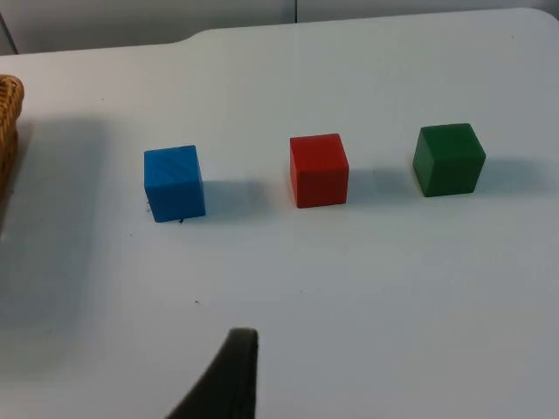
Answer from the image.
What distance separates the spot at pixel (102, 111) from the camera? The depth of the spot at pixel (102, 111) is 63.4 centimeters.
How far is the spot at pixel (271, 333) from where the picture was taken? In this image, the depth of the spot at pixel (271, 333) is roughly 43.0 centimeters.
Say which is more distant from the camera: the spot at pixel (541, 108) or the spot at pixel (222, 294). Of the pair the spot at pixel (541, 108) and the spot at pixel (222, 294), the one farther out is the spot at pixel (541, 108).
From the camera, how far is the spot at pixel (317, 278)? The spot at pixel (317, 278) lies at roughly 46.3 centimeters from the camera.
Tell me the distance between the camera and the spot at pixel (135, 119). The spot at pixel (135, 119) lies at roughly 62.2 centimeters from the camera.
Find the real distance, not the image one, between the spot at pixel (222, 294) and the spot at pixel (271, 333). The straight-line distance between the spot at pixel (222, 294) and the spot at pixel (271, 333) is 5.7 centimeters.
